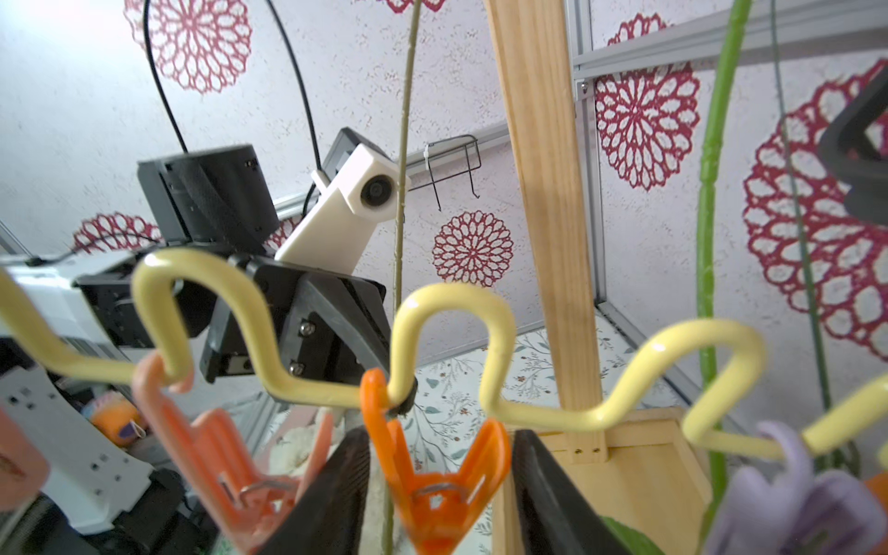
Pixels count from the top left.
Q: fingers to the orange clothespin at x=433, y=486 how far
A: About 1.0 cm
